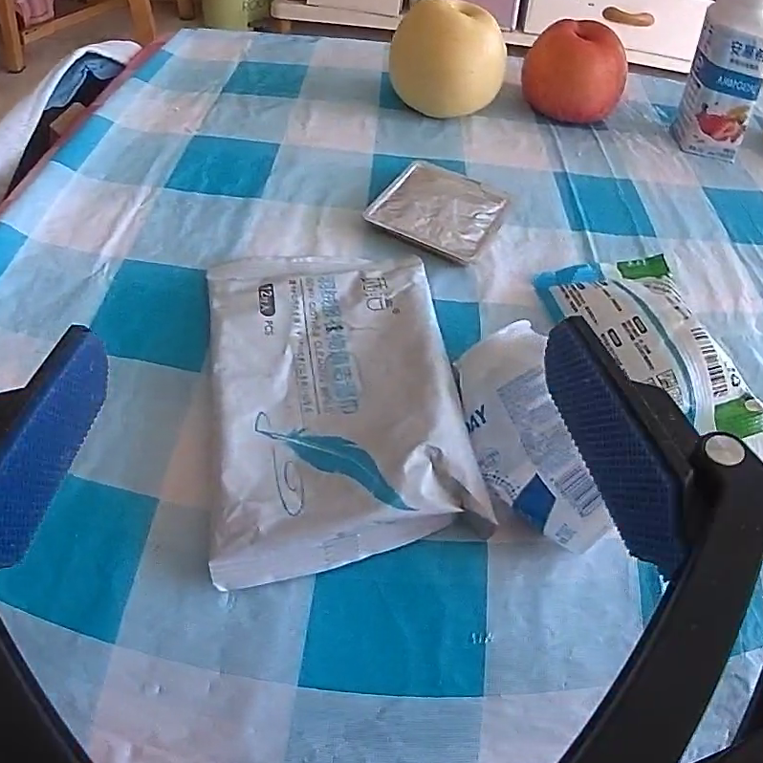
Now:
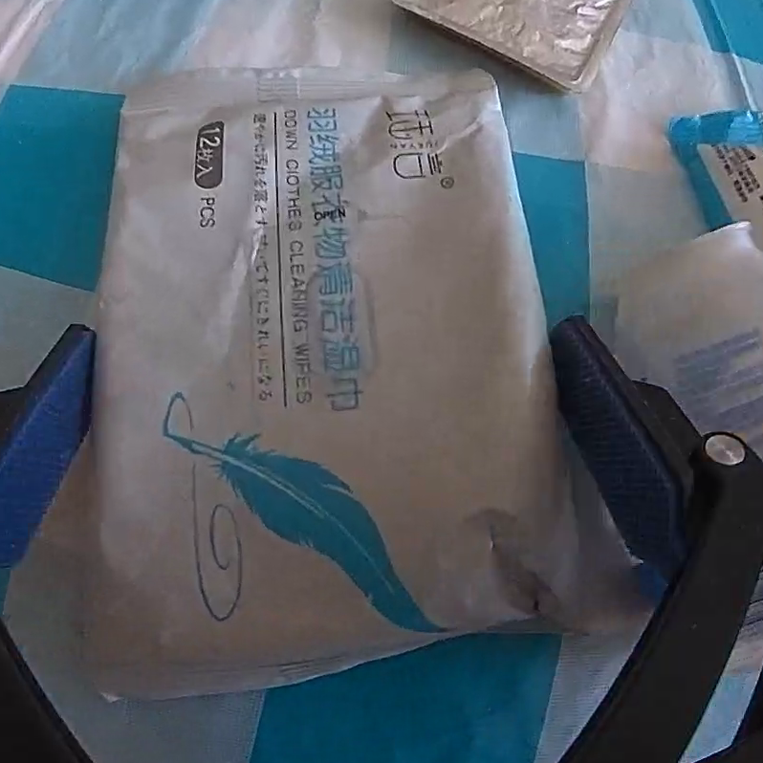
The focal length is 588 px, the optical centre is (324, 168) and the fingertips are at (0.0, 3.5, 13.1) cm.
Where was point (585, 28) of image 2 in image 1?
[480, 226]
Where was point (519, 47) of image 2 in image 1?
[439, 241]
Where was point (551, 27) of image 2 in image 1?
[458, 228]
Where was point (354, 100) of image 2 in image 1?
[343, 273]
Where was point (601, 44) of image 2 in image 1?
[490, 235]
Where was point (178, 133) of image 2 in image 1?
[246, 289]
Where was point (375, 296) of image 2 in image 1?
[361, 364]
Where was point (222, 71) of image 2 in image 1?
[266, 258]
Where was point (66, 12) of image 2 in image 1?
[155, 217]
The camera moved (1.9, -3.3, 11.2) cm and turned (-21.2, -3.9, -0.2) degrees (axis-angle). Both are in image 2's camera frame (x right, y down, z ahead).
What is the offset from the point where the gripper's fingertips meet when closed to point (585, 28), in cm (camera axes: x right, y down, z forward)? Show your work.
Match in image 1: (480, 226)
Lens distortion: too large to triangulate
Estimated depth: about 15.9 cm
Right of the camera: about 7.8 cm
Down from the camera: about -4.2 cm
From the fingertips = (right, down, depth) - fingertips = (7.8, -4.2, 15.9) - (0.0, 3.5, 13.1) = (7.8, -7.7, 2.8) cm
Between the fingers? no
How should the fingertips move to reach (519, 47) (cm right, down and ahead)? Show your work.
Match in image 1: (439, 241)
Lens distortion: too large to triangulate
Estimated depth: about 15.5 cm
Right of the camera: about 5.4 cm
Down from the camera: about -3.4 cm
From the fingertips = (right, down, depth) - fingertips = (5.4, -3.4, 15.5) - (0.0, 3.5, 13.1) = (5.4, -6.9, 2.4) cm
Between the fingers? no
